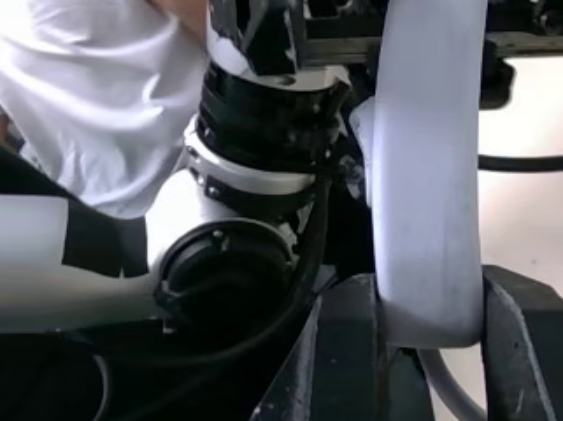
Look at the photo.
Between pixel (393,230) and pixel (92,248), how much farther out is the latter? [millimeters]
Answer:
My estimate is 233 millimeters.
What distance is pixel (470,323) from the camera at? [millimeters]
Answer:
Maybe 84 millimeters.
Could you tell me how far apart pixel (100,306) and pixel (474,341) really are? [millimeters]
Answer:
Straight line: 263 millimeters.
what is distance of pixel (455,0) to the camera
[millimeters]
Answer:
Around 98 millimeters.
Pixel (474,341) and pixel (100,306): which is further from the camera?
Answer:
Pixel (100,306), it's more distant.
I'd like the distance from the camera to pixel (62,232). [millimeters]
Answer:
320 millimeters or so.
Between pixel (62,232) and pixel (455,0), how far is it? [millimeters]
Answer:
Roughly 256 millimeters.
